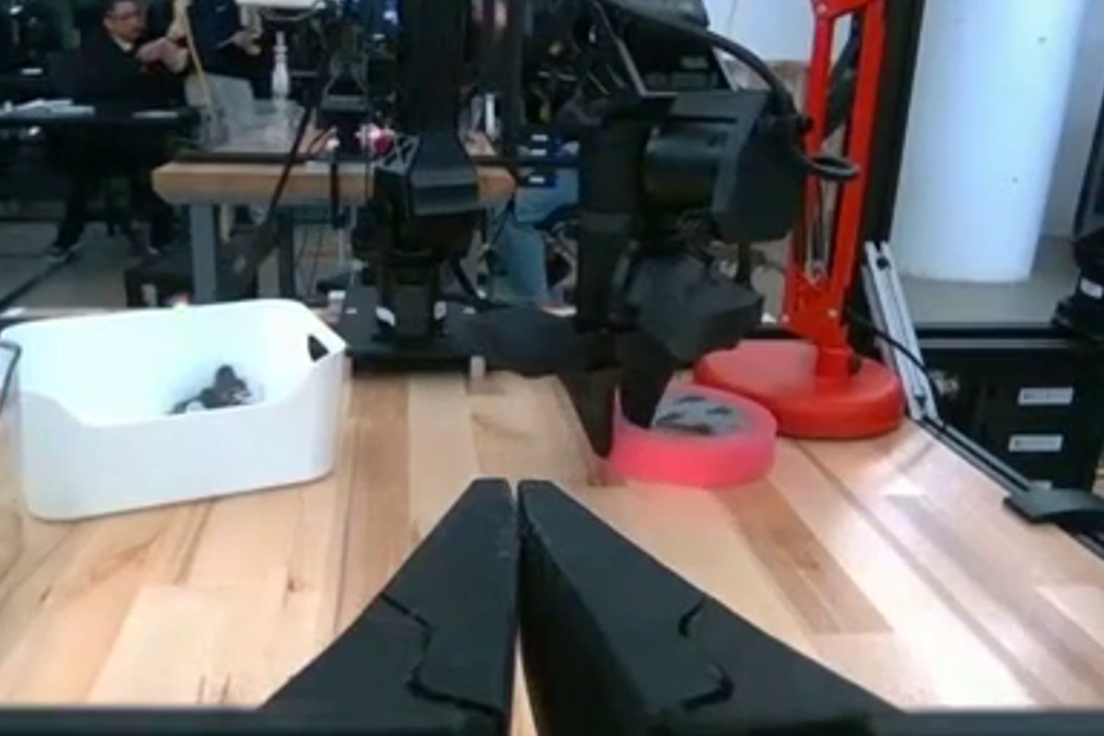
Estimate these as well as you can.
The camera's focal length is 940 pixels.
the white bin real width:
18.0 centimetres
the pink roll at (x=702, y=447)–the white bin at (x=116, y=458) distance:
33.8 centimetres
estimated depth of the white bin:
51.1 centimetres
